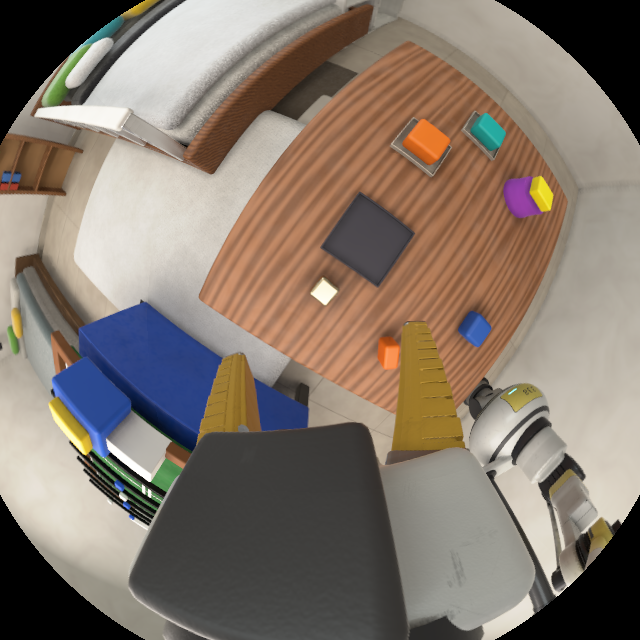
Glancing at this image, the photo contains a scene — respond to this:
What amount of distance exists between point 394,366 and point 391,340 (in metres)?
0.050

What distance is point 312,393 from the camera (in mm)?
1396

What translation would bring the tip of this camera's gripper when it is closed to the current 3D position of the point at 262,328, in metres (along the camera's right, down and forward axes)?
(-0.116, -0.010, 0.254)

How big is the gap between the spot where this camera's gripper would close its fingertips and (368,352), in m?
0.287

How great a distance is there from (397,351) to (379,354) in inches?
1.78

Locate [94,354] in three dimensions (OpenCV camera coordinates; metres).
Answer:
(-0.912, 0.140, 0.544)

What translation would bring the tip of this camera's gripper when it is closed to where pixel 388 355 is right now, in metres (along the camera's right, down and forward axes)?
(0.121, 0.038, 0.215)

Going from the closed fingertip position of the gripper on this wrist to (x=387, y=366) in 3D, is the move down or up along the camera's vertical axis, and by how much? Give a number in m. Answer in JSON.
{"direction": "down", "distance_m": 0.060}

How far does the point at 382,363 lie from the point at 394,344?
0.144 feet

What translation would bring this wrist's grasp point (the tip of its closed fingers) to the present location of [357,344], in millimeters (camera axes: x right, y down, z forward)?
(71, 22, 263)

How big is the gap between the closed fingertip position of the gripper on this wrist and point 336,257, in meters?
0.248

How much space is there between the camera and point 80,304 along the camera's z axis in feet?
3.981

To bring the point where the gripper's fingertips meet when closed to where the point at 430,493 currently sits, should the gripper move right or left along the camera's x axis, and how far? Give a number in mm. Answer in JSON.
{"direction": "right", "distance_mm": 19}

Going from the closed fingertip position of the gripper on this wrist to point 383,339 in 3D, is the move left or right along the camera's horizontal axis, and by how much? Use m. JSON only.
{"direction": "right", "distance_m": 0.118}

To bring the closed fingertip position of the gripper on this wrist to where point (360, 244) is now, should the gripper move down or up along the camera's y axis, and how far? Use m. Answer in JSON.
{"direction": "up", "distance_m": 0.161}

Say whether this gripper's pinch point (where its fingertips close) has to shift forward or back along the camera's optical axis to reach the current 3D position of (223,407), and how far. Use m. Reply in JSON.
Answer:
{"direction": "back", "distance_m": 0.074}

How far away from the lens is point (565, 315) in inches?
36.78

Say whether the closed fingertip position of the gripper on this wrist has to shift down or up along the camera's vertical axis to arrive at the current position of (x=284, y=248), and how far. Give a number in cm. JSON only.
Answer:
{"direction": "up", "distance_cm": 15.5}

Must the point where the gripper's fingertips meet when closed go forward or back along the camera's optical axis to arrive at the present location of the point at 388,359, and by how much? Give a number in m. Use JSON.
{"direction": "forward", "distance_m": 0.218}

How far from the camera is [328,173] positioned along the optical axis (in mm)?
337
